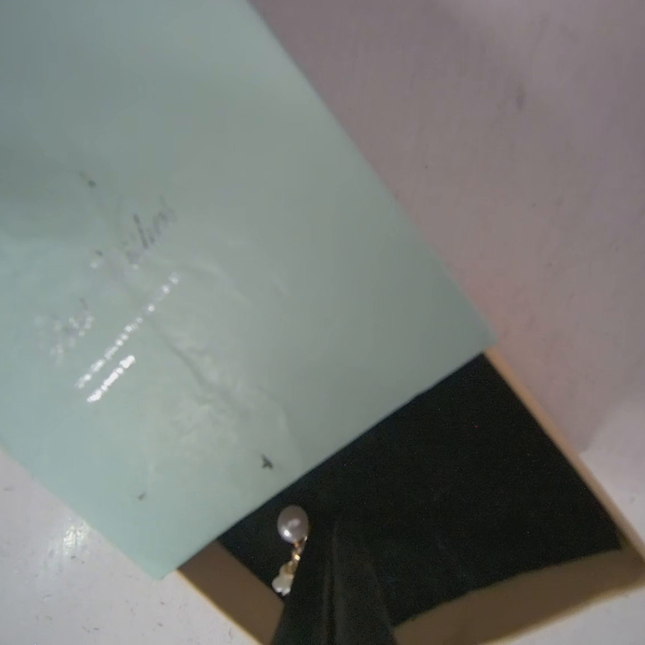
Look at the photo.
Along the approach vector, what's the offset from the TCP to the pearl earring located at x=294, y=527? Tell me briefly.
Around 0.5 inches to go.
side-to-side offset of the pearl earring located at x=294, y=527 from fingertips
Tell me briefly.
Looks like 0.2 inches to the left.
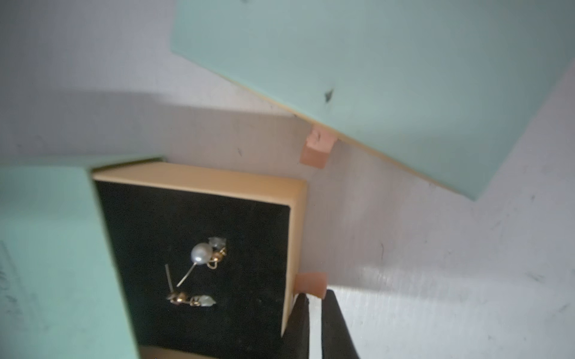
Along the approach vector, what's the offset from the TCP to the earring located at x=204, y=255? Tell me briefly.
Around 0.4 inches to go.
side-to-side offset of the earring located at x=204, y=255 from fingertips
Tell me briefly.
Looks like 1.9 inches to the left.
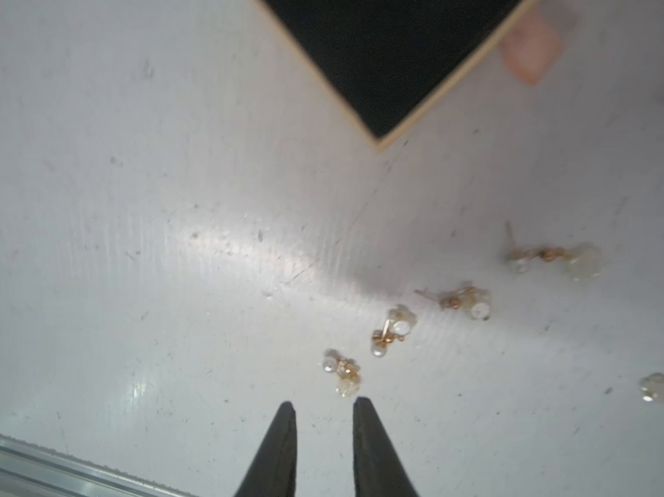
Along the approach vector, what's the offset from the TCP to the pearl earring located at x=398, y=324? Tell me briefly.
Around 1.5 inches to go.
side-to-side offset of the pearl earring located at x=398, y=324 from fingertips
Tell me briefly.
Looks like 1.6 inches to the right.
